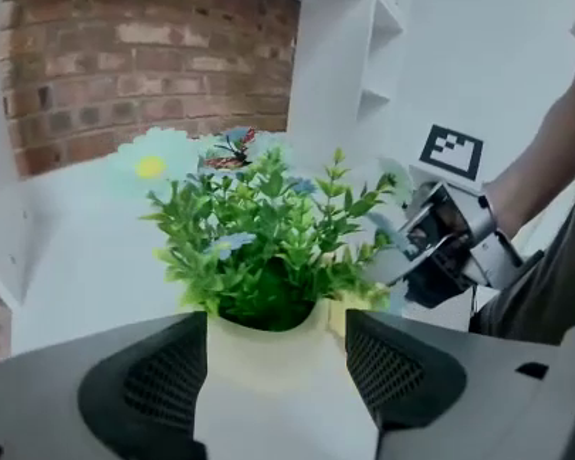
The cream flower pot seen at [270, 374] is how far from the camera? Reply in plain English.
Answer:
Around 17.3 centimetres.
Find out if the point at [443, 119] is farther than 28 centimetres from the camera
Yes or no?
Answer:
yes
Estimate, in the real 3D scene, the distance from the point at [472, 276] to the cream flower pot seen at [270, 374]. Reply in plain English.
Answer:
My estimate is 19.3 centimetres.
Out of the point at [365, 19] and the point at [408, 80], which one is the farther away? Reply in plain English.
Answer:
Farther: the point at [408, 80]
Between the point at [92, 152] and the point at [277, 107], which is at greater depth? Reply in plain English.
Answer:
Probably the point at [277, 107].
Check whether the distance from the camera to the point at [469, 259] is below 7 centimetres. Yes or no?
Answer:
no
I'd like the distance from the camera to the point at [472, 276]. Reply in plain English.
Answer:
Roughly 15.4 centimetres from the viewpoint.
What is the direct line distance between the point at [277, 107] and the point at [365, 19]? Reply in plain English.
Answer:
They're about 39.8 centimetres apart.
